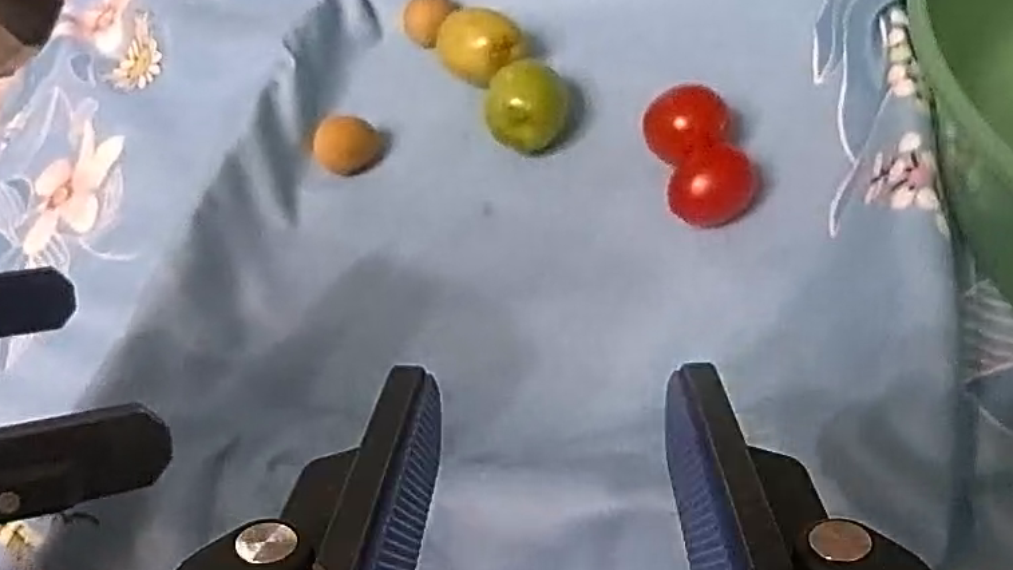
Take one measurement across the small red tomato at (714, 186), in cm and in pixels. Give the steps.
Real size ≈ 3.0 cm
Edges: (682, 219), (745, 155)
Size in pixels = √((745 − 682)² + (219 − 155)²) = 90 px
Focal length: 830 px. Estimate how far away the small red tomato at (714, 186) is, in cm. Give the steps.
Depth = focal length × real size ÷ size in pixels = 830 × 3.0 ÷ 90 = 27.7 cm
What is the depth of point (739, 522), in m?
0.082
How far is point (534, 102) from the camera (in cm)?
31.1
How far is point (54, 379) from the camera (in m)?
0.314
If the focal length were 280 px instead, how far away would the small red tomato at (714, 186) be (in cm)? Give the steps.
Depth = focal length × real size ÷ size in pixels = 280 × 3.0 ÷ 90 = 9.3 cm
